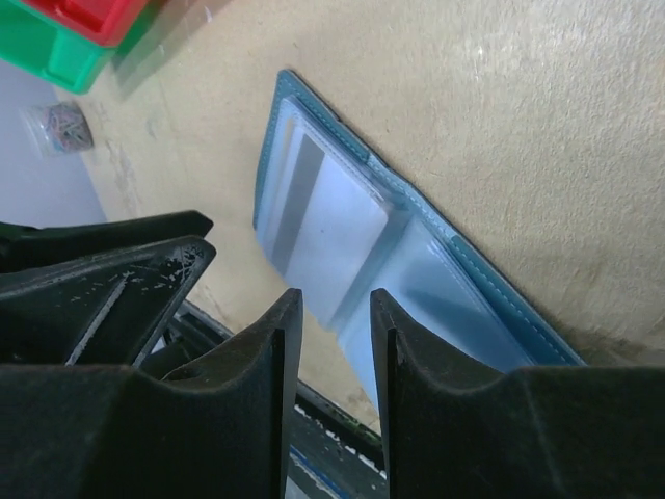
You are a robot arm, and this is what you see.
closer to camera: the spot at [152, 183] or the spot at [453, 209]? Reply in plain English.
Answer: The spot at [453, 209] is nearer.
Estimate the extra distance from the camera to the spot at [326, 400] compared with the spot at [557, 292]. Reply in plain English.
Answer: Something like 15.3 centimeters.
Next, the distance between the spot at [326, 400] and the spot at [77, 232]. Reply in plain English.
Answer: 17.8 centimeters
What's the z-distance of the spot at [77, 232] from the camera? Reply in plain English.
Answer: 18.5 centimeters or so.
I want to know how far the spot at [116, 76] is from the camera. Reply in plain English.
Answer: Roughly 33.1 centimeters from the viewpoint.
